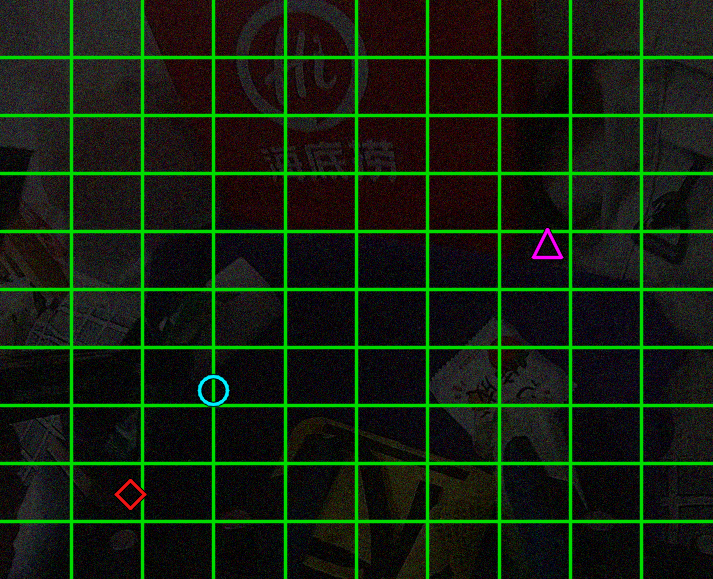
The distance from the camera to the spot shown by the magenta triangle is 27.0 cm.
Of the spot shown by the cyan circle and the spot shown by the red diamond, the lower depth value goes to the spot shown by the red diamond.
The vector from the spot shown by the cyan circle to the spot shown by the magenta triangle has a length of 25.9 cm.
